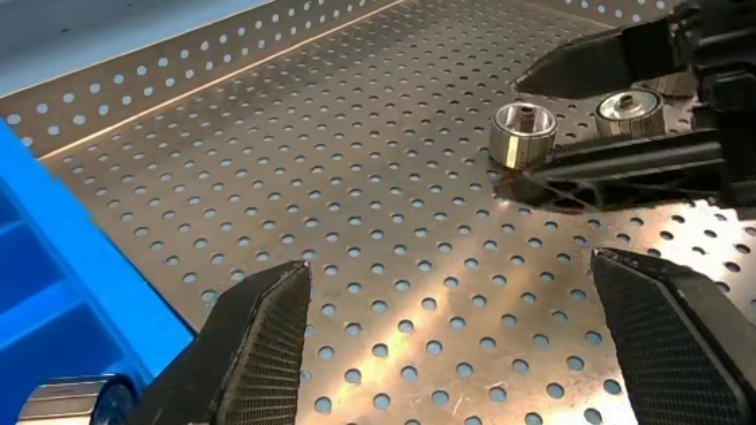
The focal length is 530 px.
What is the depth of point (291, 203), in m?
0.282
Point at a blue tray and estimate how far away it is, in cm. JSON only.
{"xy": [80, 323], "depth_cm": 18.2}
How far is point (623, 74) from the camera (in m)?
0.239
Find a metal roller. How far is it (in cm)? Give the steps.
Pixel: (522, 125)
Edge pixels: (490, 135), (554, 135)
Apparent size = 554 - 490 = 64 px
True size ≈ 3.6 cm
Depth = focal length × true size / apparent size = 530 × 3.6 / 64 = 29.8 cm
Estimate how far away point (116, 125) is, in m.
0.340
